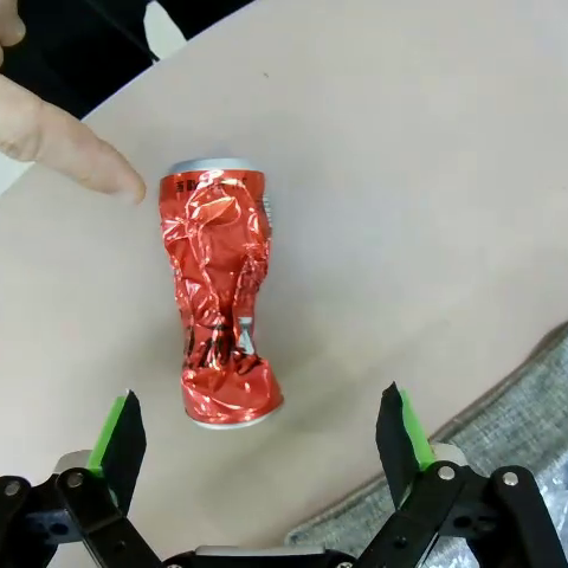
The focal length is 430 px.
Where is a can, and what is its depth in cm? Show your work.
Position in the image: (221, 297)
Edges: (208, 160), (241, 426)
Size in pixels = sqrt((241 - 208)^2 + (426 - 160)^2) = 268 px
Real size: about 12.2 cm
Distance = focal length * real size / size in pixels = 430 * 12.2 / 268 = 19.6 cm
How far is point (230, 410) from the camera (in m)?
0.193
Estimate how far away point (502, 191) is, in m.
0.221
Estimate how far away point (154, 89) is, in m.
0.230
